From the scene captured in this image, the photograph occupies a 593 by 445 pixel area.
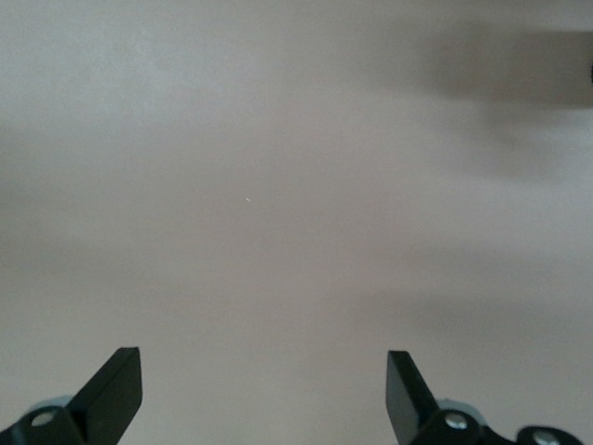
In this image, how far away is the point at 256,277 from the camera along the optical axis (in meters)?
0.616

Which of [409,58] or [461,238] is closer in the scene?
[409,58]

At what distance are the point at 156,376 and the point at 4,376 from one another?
0.246 m

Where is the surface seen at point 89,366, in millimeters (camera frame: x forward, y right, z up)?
(658, -325, -226)

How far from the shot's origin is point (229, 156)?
1.907 ft

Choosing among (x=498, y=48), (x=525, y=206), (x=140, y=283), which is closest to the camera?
(x=498, y=48)

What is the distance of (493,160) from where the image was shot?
56.7cm

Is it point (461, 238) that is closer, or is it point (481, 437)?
point (481, 437)

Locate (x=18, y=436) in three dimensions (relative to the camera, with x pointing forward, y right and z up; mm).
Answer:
(100, -66, -51)

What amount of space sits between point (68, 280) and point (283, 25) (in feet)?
1.594

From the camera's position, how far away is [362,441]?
663 millimetres

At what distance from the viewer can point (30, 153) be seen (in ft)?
1.944

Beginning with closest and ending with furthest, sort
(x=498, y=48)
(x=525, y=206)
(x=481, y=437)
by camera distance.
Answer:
1. (x=481, y=437)
2. (x=498, y=48)
3. (x=525, y=206)

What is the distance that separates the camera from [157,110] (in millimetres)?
573

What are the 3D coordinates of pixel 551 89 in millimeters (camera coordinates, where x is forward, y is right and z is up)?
(546, 339, 177)

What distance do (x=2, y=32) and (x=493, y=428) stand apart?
91.6 centimetres

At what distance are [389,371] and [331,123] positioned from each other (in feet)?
1.511

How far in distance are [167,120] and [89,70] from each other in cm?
12.7

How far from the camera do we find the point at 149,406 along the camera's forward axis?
667 mm

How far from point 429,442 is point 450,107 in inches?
20.88

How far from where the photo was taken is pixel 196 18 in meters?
0.546

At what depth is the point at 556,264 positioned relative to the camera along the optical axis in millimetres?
593
